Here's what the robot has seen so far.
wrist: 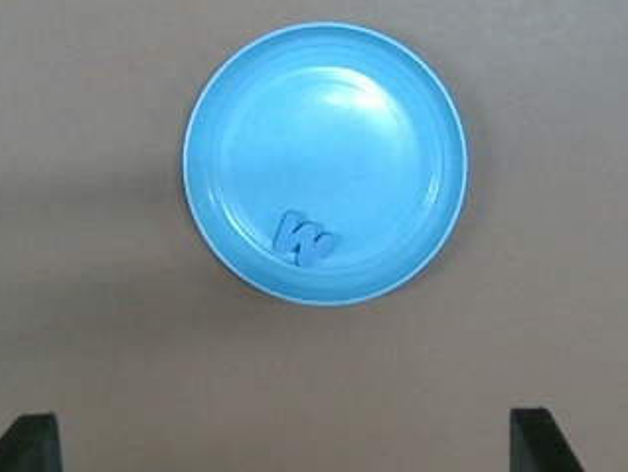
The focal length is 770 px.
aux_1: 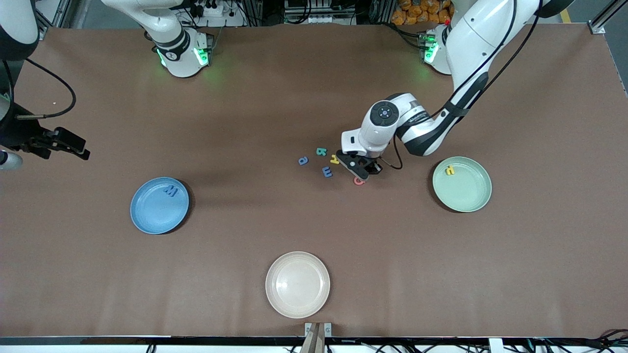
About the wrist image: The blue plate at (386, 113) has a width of 197 mm.
